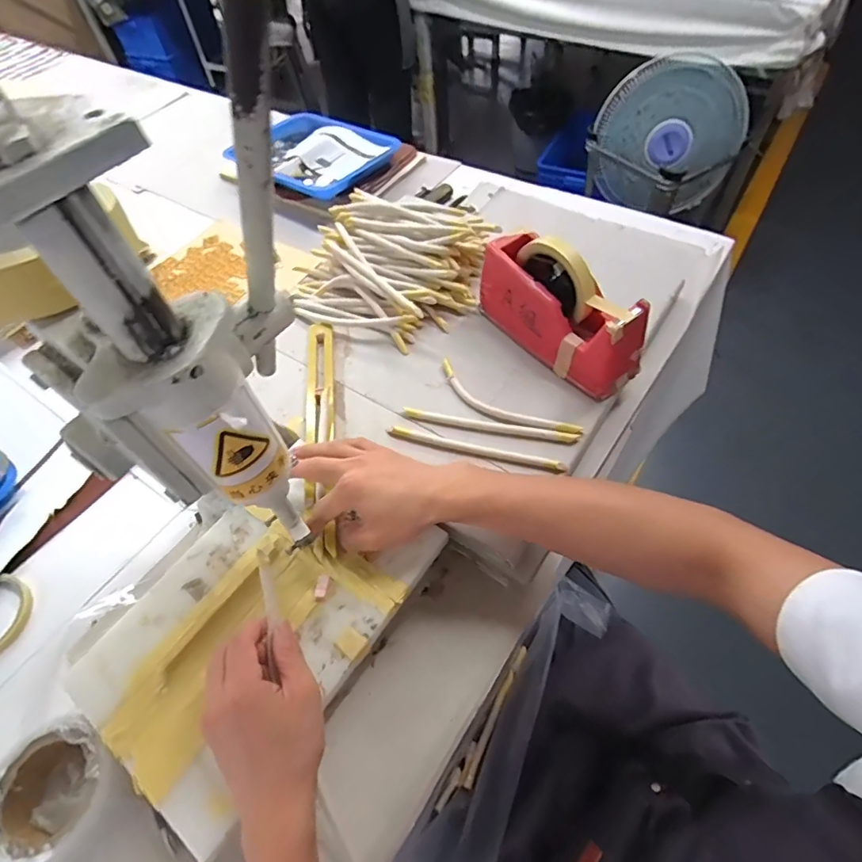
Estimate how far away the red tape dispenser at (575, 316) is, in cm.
55.2
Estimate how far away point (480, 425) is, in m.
0.526
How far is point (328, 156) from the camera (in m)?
0.922
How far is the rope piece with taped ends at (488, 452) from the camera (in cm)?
51.7
